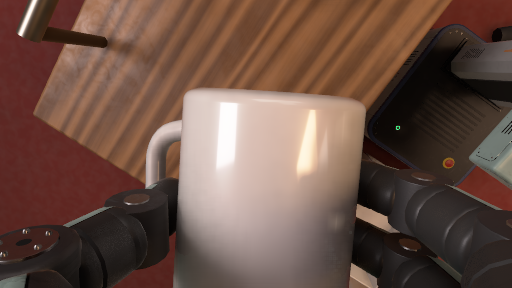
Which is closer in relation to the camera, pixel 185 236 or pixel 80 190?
pixel 185 236

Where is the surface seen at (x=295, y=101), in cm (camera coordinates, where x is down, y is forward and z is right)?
(-1.3, 9.5, 1.2)

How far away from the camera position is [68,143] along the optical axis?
5.321 ft

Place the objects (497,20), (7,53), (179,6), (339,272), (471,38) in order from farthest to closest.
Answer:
(7,53) > (497,20) > (471,38) > (179,6) > (339,272)

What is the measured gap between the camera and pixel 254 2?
26.86 inches

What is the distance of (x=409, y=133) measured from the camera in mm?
1253

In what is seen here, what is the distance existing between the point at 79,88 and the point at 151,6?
0.272 m

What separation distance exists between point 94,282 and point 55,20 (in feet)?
5.834

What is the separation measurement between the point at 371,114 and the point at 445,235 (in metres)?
1.278

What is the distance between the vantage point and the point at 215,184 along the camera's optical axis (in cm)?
10.2

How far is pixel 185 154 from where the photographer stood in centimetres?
11.4

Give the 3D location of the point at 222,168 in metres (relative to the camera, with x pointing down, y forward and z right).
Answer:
(0.008, 0.101, -0.011)

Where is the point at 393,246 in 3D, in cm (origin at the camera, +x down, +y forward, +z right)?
(4.3, 12.6, 5.7)

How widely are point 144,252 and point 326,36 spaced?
2.221ft

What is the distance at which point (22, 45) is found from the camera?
4.948ft

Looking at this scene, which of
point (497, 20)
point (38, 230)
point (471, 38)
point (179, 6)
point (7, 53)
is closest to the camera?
point (38, 230)

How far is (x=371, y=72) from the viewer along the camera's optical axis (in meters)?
0.705

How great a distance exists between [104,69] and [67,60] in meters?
0.092

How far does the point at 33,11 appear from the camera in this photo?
19.03 inches

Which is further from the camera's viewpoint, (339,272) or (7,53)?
(7,53)

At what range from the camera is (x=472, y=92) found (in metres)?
1.197

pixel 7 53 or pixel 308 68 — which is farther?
pixel 7 53

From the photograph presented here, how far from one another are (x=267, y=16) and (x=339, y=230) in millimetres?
662
